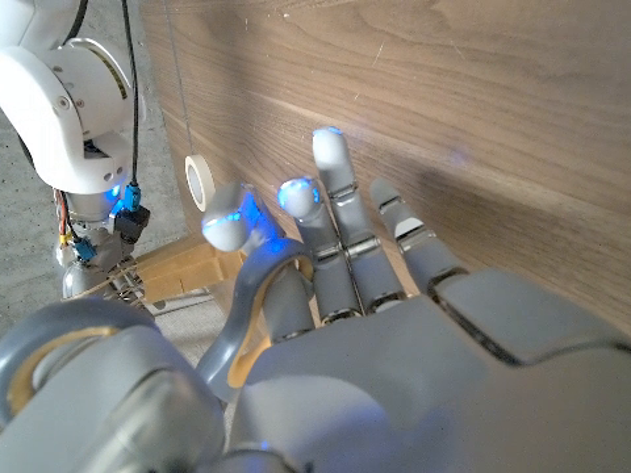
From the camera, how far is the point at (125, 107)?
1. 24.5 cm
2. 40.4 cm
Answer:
1
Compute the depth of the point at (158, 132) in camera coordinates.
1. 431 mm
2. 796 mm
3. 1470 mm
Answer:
2
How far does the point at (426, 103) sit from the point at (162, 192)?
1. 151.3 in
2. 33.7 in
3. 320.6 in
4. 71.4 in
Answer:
2
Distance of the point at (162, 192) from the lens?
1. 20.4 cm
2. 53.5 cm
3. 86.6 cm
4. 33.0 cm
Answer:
3
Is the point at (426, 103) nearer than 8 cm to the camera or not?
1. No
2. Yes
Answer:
1
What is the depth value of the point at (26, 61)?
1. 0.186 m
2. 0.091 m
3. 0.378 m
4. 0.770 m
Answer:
1
